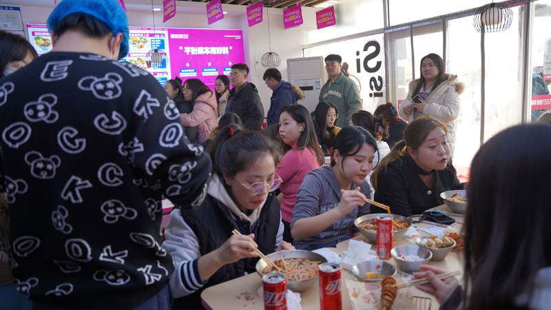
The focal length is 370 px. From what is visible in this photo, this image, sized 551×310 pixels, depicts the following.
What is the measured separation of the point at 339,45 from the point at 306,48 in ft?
3.64

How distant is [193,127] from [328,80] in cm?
269

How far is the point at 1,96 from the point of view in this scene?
3.11 ft

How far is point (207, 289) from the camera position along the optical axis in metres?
1.45

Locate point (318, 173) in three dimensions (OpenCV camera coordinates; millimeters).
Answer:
(263, 116, 2246)

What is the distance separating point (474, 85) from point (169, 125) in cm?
601

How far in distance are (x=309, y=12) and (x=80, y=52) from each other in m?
8.51

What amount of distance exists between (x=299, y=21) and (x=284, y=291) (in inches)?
292

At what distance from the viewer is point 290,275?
1.41m

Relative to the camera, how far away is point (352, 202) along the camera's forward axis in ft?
6.00

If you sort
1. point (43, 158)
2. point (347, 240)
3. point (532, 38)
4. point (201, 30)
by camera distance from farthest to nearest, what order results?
point (201, 30) → point (532, 38) → point (347, 240) → point (43, 158)

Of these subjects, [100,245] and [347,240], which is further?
[347,240]

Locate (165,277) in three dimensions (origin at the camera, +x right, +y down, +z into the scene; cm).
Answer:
(-33, 37, 112)

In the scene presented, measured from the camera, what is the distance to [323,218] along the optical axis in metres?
1.91

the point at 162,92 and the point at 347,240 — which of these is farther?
the point at 347,240

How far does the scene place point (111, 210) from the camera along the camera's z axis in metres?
0.98

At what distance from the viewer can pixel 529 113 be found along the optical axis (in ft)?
17.1

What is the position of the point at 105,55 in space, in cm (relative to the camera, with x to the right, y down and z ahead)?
(-50, -29, 108)

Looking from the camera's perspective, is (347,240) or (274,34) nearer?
(347,240)

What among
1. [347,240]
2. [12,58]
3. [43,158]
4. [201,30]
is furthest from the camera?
[201,30]

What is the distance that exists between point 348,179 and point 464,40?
4.77 meters

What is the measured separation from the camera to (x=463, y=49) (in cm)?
584

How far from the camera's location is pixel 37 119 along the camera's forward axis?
934mm
